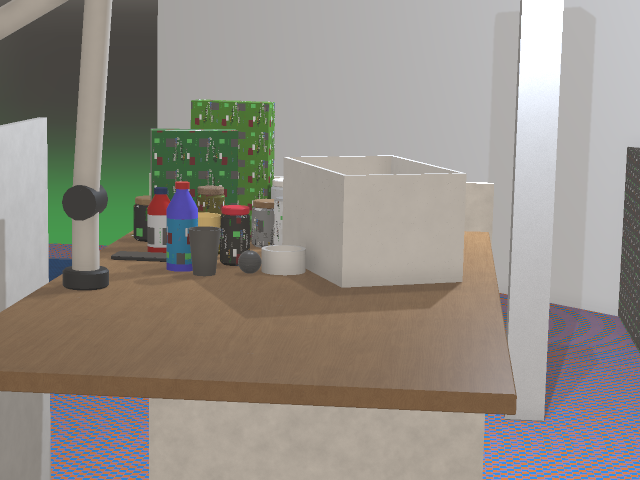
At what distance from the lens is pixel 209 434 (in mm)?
3633

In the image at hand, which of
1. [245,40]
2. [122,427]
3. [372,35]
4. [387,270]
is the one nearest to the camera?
[387,270]

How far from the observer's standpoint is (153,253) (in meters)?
2.95

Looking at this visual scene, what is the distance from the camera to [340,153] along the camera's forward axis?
23.802 ft

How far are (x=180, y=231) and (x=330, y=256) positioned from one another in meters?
0.32

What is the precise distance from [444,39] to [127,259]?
4015mm

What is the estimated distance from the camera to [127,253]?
9.645 feet

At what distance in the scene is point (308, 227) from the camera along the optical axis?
2821 mm

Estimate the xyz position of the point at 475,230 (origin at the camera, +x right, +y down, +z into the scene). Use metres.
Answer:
(0.400, -0.024, 3.480)

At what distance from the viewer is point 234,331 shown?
7.362 feet

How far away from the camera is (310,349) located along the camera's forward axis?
2.13 metres

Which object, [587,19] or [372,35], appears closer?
[587,19]

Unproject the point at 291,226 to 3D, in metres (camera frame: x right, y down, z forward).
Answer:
(-0.062, -0.029, 2.927)

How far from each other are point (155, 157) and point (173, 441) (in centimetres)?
95.9

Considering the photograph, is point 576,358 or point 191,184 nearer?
point 191,184

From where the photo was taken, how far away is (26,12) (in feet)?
8.17

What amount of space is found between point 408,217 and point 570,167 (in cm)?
363.5
